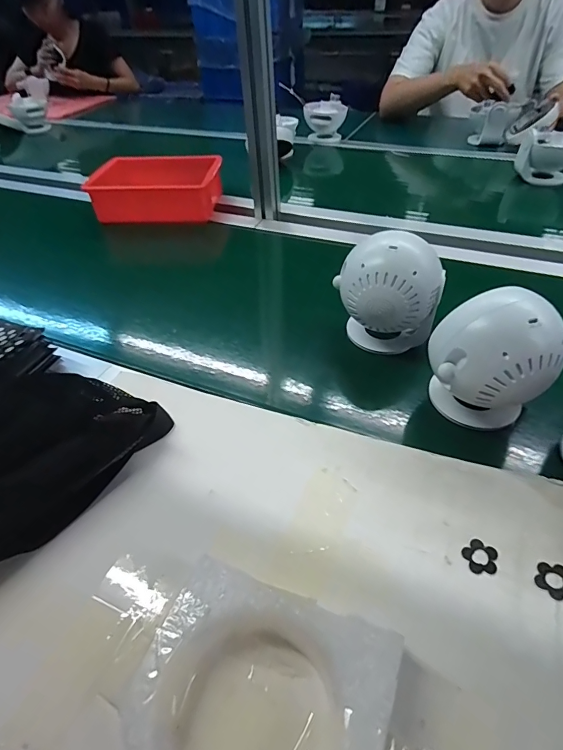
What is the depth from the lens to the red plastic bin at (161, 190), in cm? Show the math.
Edges: (82, 189), (222, 189)
Real size across the view ≈ 28.1 cm
Size in the image = 222 − 82 = 140 px
Focal length ≈ 400 px
Distance = focal length × real size ÷ size in the image = 400 × 28.1 ÷ 140 = 80.3 cm
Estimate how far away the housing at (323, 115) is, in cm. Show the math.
Edges: (332, 93), (332, 144)
Real size across the view ≈ 13.8 cm
Size in the image = 144 − 93 = 51 px
Distance = focal length × real size ÷ size in the image = 400 × 13.8 ÷ 51 = 108.2 cm
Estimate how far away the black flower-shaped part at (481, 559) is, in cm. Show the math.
Edges: (460, 554), (498, 554)
Real size across the view ≈ 3.0 cm
Size in the image = 498 − 460 = 38 px
Distance = focal length × real size ÷ size in the image = 400 × 3.0 ÷ 38 = 31.6 cm
